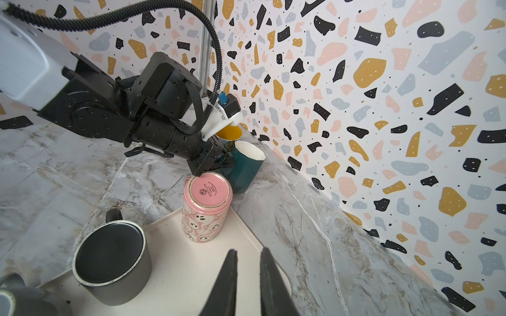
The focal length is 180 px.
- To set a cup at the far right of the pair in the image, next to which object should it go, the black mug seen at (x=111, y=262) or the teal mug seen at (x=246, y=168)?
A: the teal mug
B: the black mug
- A
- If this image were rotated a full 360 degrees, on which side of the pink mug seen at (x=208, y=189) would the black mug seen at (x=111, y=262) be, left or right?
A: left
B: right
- A
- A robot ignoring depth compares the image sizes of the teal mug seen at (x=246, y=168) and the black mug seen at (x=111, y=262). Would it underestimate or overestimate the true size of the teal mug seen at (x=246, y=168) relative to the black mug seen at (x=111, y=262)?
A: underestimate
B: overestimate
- A
